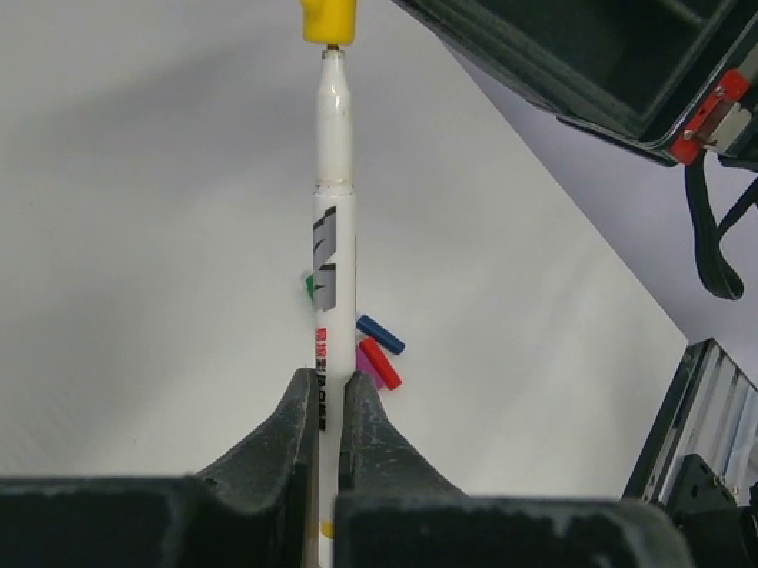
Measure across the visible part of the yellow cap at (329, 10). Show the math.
Physical size ≈ 1.1 cm
Endpoints: (302, 10), (356, 10)
Size in pixels = 356 − 302 = 54 px
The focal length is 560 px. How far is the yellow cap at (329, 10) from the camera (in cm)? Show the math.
Distance from the camera = focal length × physical size ÷ size in pixels = 560 × 1.1 ÷ 54 = 11.4 cm
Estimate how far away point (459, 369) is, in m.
0.452
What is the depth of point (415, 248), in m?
0.484
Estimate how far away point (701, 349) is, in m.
0.665
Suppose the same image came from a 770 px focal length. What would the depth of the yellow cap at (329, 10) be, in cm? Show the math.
Distance from the camera = focal length × physical size ÷ size in pixels = 770 × 1.1 ÷ 54 = 15.7 cm
